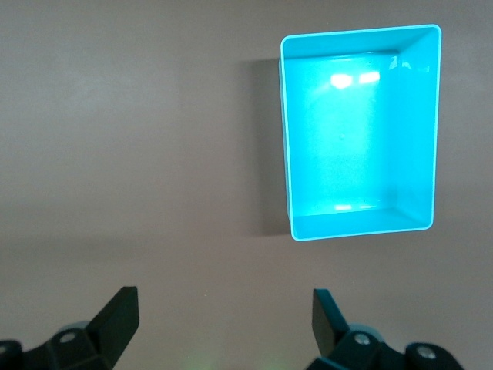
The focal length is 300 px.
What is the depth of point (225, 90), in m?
0.550
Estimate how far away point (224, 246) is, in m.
0.610
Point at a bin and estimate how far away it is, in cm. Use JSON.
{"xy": [363, 227], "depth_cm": 53.2}
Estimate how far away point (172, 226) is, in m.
0.598
